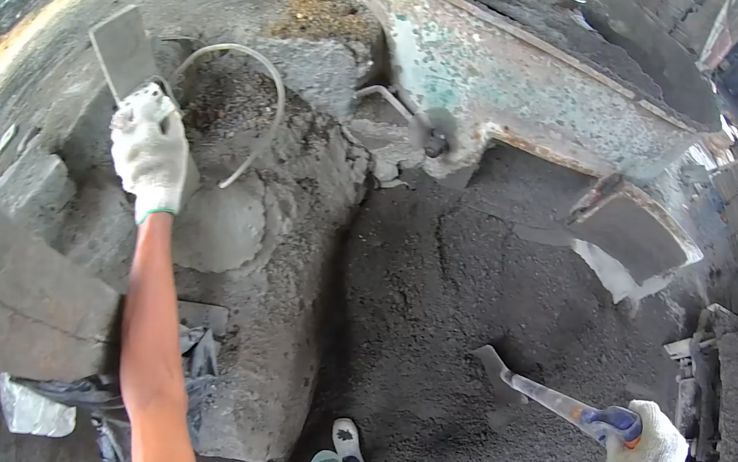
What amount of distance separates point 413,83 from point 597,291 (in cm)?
99.7

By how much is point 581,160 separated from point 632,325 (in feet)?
3.87

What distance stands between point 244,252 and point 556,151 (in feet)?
2.51

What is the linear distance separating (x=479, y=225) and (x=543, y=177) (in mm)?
269

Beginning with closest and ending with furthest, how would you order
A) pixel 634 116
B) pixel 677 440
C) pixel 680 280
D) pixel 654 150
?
pixel 677 440 < pixel 634 116 < pixel 654 150 < pixel 680 280

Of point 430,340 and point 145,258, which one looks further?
point 430,340

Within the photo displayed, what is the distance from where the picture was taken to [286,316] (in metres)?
0.80

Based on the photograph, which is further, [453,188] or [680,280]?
[680,280]

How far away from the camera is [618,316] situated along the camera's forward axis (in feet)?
3.87

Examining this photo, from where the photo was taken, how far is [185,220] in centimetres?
62.5

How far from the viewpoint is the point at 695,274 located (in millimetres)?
1436

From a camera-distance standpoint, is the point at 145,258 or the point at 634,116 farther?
the point at 634,116

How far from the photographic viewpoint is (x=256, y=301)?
2.378 ft

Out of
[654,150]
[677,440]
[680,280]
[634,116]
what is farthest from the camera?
[680,280]

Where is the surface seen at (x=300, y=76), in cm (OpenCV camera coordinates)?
(-17.4, -38.3, 75.9)

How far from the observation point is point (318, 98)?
0.82m

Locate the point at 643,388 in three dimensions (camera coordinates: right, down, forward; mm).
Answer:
(1403, 770, 1144)

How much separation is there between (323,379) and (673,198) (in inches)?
101.91

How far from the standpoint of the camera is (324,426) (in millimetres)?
1107

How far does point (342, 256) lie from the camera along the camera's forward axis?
1054 millimetres

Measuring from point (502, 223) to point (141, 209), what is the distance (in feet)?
3.29

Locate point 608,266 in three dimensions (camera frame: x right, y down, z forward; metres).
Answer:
(0.961, 0.115, 1.099)

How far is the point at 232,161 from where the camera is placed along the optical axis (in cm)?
67.1
